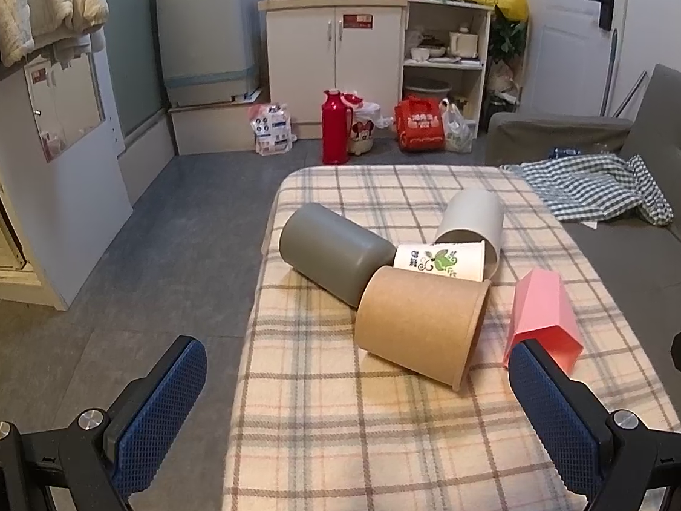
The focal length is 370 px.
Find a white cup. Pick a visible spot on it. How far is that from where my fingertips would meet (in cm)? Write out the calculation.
Where the fingertips would meet: pixel (355, 332), depth: about 13.1 cm
White cup: pixel (440, 261), depth: about 32.0 cm
Ahead = object depth - fingertip depth = 32.0 - 13.1 = 18.9 cm
Right of the fingertips: about 7.4 cm
Down from the fingertips: about -1.2 cm
Straight-line distance = sqrt(ahead^2 + right^2 + down^2) = sqrt(18.9^2 + 7.4^2 + (-1.2)^2) = 20.3 cm
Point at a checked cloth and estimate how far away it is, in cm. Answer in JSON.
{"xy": [599, 184], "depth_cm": 88.7}
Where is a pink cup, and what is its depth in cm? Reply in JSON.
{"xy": [542, 313], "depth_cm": 26.7}
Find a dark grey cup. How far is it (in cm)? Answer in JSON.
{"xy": [334, 253], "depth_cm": 32.7}
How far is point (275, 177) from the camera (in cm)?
167.6
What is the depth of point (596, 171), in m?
0.937
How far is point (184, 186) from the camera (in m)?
1.620
